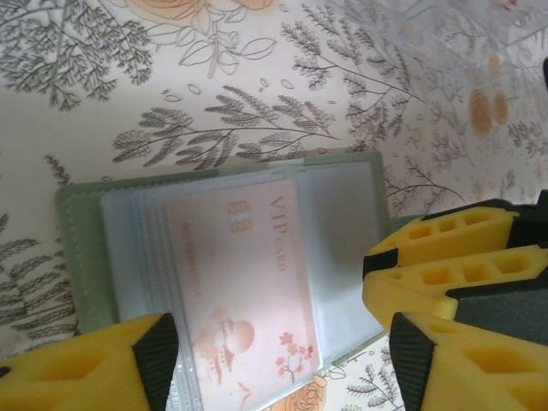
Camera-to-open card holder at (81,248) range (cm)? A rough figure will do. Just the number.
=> 11
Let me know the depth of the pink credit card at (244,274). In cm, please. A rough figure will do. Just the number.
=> 13
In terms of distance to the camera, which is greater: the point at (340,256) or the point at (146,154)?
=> point at (340,256)
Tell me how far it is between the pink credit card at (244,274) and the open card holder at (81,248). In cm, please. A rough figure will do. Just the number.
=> 6
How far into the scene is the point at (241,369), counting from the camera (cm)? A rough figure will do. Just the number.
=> 13
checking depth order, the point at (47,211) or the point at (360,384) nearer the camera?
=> point at (47,211)
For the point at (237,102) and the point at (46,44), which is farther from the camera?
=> point at (237,102)
